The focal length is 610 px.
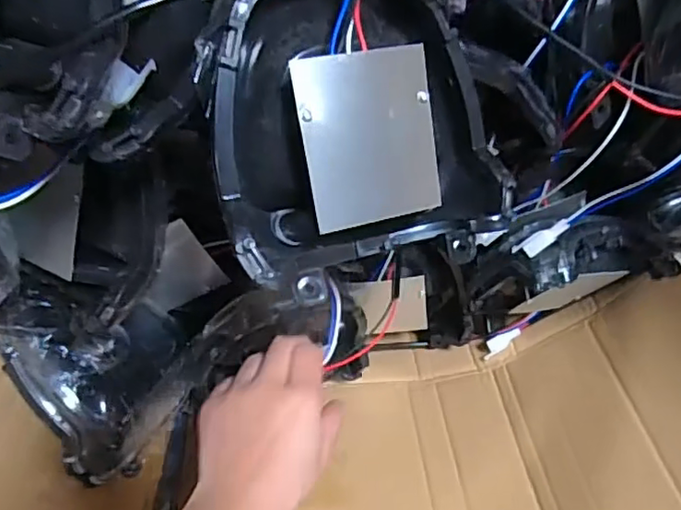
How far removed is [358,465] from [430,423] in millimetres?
71

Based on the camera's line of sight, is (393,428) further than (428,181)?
Yes

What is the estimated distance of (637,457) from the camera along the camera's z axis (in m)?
0.392

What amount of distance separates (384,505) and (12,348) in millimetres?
269

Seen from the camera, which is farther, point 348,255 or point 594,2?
point 594,2

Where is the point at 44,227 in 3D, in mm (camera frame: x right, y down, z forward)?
(-171, -15, 360)

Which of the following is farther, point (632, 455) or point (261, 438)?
point (632, 455)

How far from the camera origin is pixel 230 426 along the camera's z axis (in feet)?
1.071

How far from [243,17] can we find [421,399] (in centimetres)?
34.7

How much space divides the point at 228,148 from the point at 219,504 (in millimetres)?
178

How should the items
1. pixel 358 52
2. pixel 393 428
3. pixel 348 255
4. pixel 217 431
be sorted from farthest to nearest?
1. pixel 393 428
2. pixel 217 431
3. pixel 348 255
4. pixel 358 52

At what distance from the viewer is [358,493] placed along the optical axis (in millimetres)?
436

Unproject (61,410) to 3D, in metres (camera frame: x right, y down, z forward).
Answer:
(-0.167, 0.093, 0.360)

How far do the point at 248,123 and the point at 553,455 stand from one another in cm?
32.3

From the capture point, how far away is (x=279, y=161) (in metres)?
0.287

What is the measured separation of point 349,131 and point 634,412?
0.296m

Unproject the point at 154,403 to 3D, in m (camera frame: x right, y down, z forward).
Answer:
(-0.125, 0.100, 0.403)

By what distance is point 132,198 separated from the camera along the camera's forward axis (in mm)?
361

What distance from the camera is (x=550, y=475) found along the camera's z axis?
42.0 cm

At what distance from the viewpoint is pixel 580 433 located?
0.429 metres

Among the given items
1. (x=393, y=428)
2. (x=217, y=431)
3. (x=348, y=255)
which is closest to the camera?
(x=348, y=255)

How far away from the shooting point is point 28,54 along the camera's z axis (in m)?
0.238

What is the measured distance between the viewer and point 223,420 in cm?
33.0
